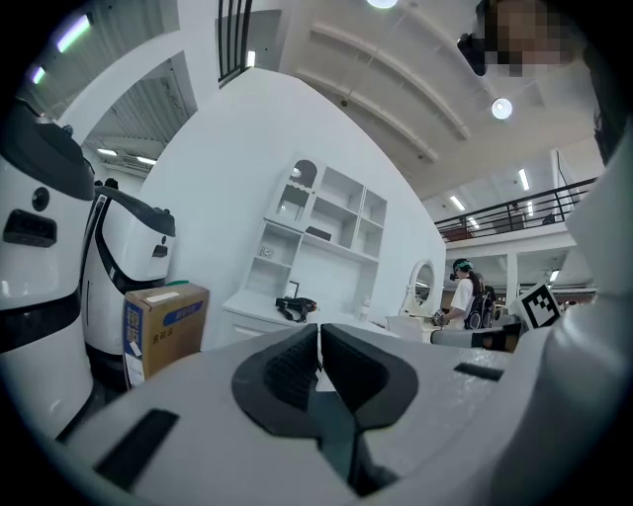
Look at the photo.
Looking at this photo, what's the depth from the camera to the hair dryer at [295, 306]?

0.82 m.

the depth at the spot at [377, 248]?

1.30 m.

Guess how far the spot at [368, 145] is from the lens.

1.75 m.

